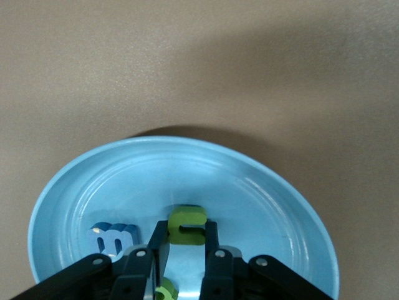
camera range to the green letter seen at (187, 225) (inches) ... 6
